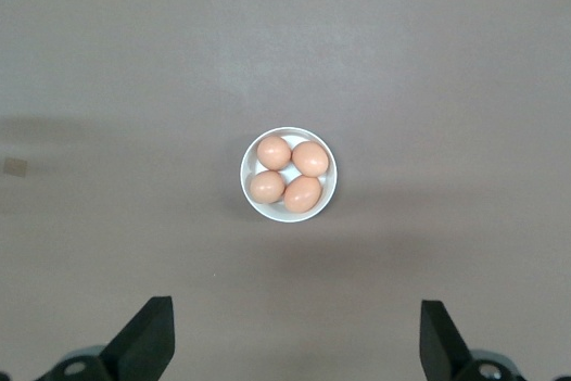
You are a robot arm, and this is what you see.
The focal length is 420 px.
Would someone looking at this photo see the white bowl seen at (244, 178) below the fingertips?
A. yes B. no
B. no
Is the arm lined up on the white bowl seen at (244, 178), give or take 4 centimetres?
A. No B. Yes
A. No
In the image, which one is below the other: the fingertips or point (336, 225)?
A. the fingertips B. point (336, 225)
A. the fingertips
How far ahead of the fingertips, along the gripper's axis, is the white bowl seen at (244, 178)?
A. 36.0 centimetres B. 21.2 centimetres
A. 36.0 centimetres
